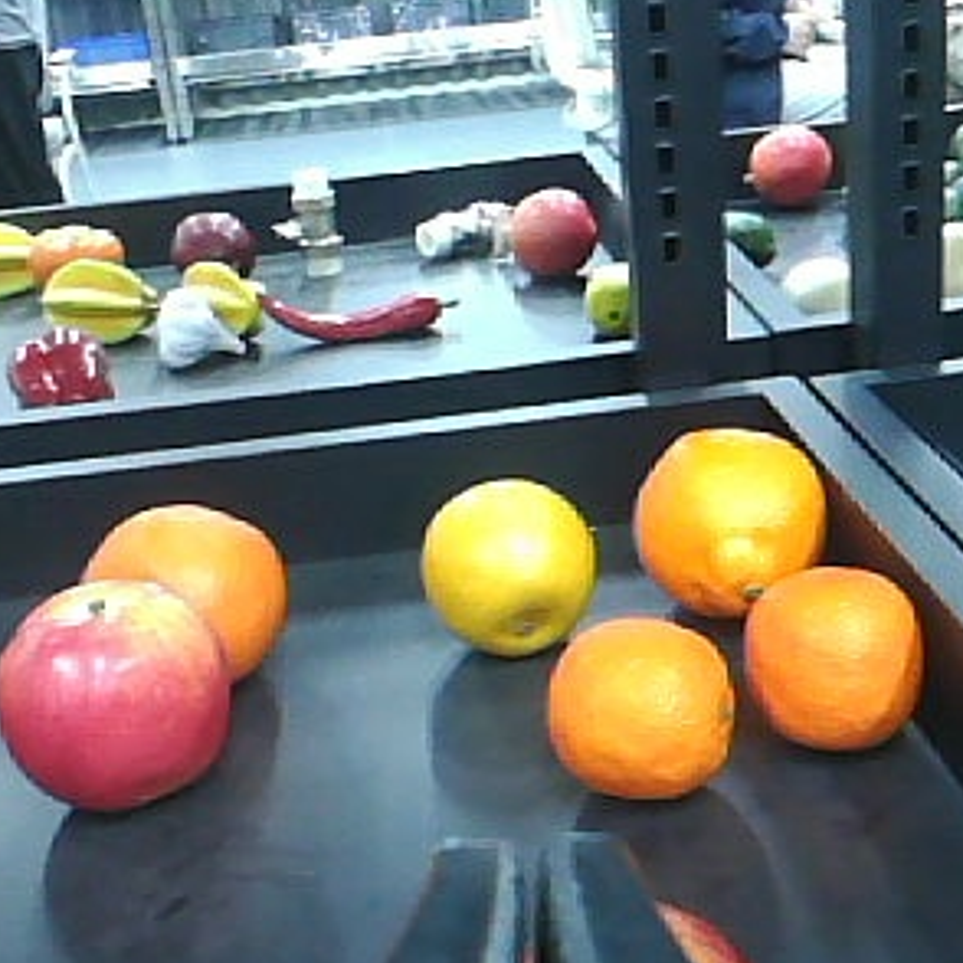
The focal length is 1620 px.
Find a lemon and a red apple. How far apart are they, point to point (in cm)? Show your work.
Lemon: pixel (506, 548), depth ≈ 75.3 cm
Red apple: pixel (113, 686), depth ≈ 65.1 cm
Gap in the image plane ≈ 16.6 cm
Depth gap = 75.3 − 65.1 = 10.2 cm
Distance = √(gap in the image plane² + depth gap²) = √(16.6² + 10.2²) = 19.5 cm
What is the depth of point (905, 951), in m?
0.558
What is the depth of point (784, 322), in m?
1.032
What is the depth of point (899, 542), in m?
0.713
